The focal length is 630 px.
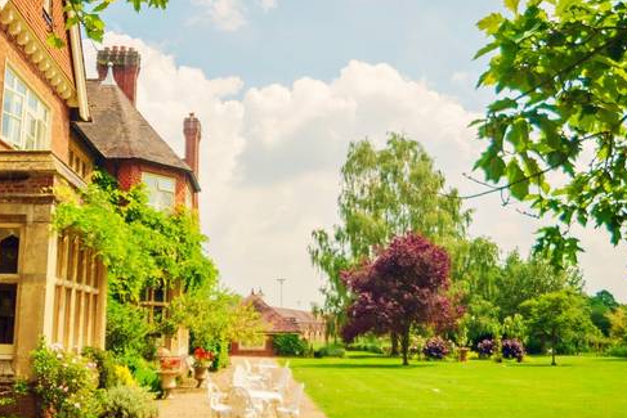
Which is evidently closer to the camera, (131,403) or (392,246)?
(131,403)

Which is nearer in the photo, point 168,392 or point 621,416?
point 621,416

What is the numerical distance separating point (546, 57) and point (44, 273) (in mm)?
8964

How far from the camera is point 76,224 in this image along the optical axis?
1061 cm

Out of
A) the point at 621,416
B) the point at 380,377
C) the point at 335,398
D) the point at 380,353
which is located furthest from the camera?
the point at 380,353

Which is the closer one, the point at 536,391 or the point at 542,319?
the point at 536,391

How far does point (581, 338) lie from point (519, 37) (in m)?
50.9

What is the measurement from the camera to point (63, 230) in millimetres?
10793

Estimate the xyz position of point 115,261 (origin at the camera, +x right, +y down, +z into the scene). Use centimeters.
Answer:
(-419, 112, 1293)

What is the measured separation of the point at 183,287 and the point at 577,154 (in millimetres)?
17942

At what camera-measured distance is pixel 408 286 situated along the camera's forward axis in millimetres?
32555

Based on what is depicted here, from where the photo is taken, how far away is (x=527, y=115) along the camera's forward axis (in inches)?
140

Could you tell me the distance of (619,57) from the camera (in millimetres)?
3592

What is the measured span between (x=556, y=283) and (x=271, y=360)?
29.2 metres

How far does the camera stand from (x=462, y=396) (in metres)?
17.6

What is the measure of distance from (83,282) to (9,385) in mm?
3192

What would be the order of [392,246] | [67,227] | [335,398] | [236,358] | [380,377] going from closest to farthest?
1. [67,227]
2. [335,398]
3. [380,377]
4. [392,246]
5. [236,358]

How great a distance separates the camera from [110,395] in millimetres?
11689

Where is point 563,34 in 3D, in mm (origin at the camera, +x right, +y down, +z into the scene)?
(1380, -970, 3621)

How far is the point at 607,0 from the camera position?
393cm

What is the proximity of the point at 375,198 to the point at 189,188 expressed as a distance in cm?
1579

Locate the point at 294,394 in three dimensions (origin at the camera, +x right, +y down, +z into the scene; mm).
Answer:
(-463, 4203, 14081)

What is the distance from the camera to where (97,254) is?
1198 cm
